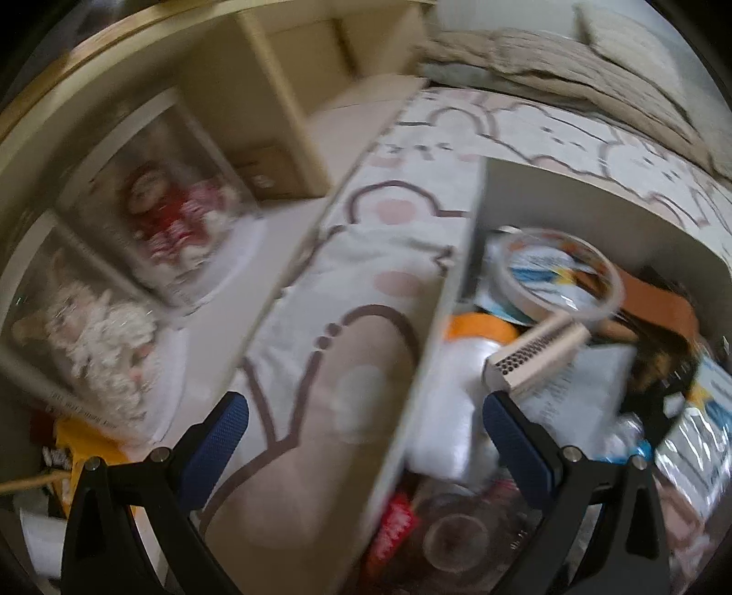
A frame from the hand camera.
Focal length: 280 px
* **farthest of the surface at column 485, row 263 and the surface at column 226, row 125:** the surface at column 226, row 125
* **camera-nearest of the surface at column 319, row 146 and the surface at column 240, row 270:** the surface at column 240, row 270
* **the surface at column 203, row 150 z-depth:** 0.23 metres
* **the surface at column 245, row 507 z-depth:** 0.18 metres
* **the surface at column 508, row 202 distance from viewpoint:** 0.17 metres
